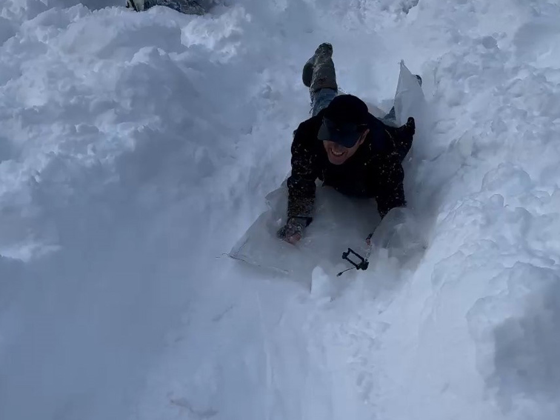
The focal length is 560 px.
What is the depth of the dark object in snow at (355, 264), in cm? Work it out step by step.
Endpoints: (337, 276), (370, 249)
True size ≈ 21.8 cm
Size in the image = sqrt((370 - 337)^2 + (276 - 249)^2) = 43 px
Distance = focal length * true size / size in the image = 560 * 21.8 / 43 = 283.9 cm
